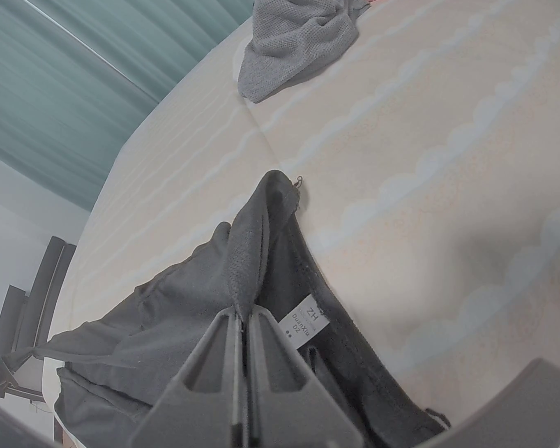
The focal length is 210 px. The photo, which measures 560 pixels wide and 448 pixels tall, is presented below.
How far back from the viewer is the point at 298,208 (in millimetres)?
155

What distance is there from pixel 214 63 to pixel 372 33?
60.0cm

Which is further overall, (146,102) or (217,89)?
(146,102)

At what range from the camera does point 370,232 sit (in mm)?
123

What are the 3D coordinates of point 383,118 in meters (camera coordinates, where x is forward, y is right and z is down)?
(0.146, 0.082, -0.077)

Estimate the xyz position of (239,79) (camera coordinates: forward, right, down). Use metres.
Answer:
(0.272, -0.053, -0.217)

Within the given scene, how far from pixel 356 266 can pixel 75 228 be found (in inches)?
107.87

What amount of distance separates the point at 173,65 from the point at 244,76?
125.2 cm

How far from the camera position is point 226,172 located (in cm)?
23.0

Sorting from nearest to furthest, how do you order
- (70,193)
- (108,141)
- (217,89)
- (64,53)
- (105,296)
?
(105,296) → (217,89) → (64,53) → (108,141) → (70,193)

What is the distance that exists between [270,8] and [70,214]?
2742 millimetres

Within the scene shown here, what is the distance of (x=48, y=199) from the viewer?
1.45m

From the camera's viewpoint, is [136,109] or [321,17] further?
[136,109]

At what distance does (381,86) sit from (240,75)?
0.695ft

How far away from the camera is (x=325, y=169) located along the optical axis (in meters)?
0.16

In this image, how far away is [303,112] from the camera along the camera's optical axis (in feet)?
0.65

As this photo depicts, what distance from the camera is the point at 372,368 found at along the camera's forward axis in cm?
9.1

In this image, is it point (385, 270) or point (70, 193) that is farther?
point (70, 193)

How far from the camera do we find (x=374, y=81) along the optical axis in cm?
16.5

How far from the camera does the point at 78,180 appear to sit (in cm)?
151.5

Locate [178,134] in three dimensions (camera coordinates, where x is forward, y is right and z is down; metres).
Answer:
(0.410, -0.222, -0.199)

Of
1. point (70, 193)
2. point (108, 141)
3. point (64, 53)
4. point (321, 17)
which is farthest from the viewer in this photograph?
point (70, 193)

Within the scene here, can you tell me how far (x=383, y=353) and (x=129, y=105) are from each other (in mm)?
1786
